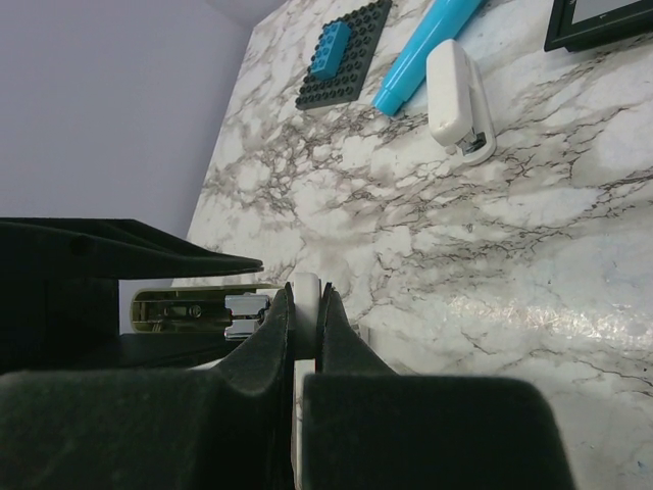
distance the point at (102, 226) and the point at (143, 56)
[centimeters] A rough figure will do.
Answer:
70 cm
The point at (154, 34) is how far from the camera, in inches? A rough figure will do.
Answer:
30 in
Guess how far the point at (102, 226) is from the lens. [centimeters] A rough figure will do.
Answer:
19 cm
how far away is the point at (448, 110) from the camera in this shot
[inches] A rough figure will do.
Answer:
11 in
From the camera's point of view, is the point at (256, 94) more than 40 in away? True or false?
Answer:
False
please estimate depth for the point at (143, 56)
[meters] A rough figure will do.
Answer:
0.75 m
